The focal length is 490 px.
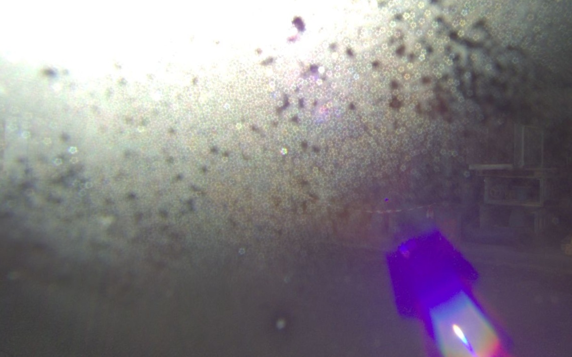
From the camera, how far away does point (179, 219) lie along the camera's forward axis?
410 inches

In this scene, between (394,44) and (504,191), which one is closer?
(504,191)

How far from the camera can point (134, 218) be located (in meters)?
10.7

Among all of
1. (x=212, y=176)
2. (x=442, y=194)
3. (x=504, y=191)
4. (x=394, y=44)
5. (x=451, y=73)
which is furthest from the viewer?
(x=451, y=73)

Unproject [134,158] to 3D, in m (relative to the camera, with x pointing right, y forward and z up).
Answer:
(-3.73, 12.97, 0.51)

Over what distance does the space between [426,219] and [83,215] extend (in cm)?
750

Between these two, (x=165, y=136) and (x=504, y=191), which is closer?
(x=504, y=191)

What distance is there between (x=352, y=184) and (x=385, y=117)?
10.6 m

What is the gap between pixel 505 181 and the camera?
8057 millimetres

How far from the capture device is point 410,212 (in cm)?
771

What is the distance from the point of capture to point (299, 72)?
20.3 m

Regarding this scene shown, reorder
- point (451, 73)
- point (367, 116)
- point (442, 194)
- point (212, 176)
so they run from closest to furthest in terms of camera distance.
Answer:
point (442, 194), point (212, 176), point (451, 73), point (367, 116)

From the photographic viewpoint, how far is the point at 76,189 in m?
11.6

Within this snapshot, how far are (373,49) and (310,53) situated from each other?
2401 mm

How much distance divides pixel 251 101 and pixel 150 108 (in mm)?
12751

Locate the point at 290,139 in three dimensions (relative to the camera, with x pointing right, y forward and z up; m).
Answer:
(0.24, 22.17, 1.70)

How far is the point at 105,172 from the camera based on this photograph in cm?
1330

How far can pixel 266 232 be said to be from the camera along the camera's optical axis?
7.90 m

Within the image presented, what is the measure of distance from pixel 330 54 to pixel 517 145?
10.0 metres

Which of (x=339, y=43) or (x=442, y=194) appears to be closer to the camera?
(x=442, y=194)

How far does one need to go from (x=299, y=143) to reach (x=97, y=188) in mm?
10340

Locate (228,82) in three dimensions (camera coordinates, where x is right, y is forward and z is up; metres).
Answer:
(-2.72, 24.20, 4.44)

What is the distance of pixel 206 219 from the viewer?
9.63 meters
